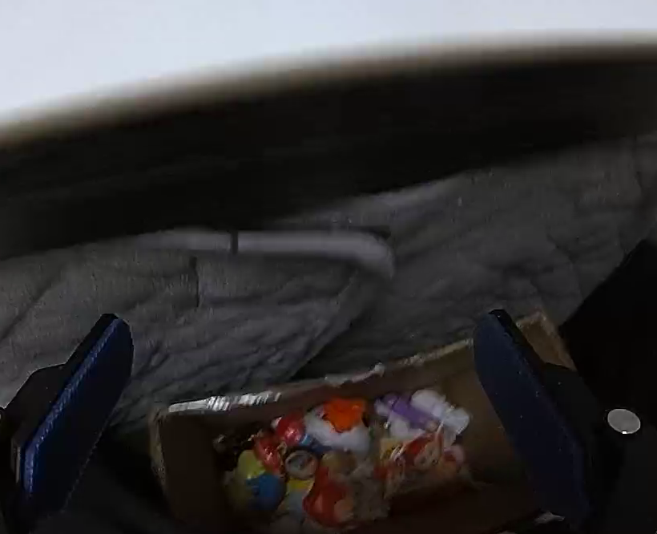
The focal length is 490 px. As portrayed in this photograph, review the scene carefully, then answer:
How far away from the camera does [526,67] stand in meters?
0.129

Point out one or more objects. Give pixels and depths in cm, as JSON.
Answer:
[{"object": "desk", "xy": [271, 9], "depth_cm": 12.1}, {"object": "cardboard box", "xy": [351, 474], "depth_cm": 63.3}, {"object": "grey quilted cover", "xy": [223, 297], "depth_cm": 24.9}]

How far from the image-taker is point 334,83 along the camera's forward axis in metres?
0.117

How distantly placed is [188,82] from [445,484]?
67.0cm

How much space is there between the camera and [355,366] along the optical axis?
42.4 cm

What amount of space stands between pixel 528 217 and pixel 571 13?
0.157 m

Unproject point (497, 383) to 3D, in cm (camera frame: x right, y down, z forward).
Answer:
(3.6, 2.6, 10.0)

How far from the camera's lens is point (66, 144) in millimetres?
106

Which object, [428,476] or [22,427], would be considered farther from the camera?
[428,476]

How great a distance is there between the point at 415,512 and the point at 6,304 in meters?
0.584

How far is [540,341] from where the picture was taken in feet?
1.538

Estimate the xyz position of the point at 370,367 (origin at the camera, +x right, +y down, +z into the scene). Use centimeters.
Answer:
(3.8, 9.1, 43.5)

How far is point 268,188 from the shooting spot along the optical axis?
150 millimetres

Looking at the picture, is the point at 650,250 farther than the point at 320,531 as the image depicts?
No

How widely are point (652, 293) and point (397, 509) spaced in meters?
0.433

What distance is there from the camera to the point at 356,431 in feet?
2.142

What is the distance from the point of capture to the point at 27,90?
0.102m

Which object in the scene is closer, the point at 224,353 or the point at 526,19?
the point at 526,19
